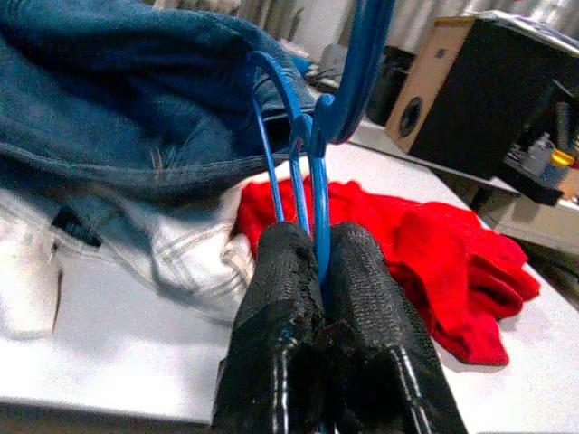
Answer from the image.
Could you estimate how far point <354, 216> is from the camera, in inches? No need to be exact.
approximately 13 in

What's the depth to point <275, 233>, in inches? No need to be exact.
approximately 3 in

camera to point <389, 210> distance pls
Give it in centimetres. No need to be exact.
approximately 41 cm

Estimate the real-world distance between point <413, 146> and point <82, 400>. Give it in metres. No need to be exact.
approximately 0.85 m

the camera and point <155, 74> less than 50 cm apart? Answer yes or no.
yes

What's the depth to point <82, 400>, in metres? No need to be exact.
approximately 0.19 m

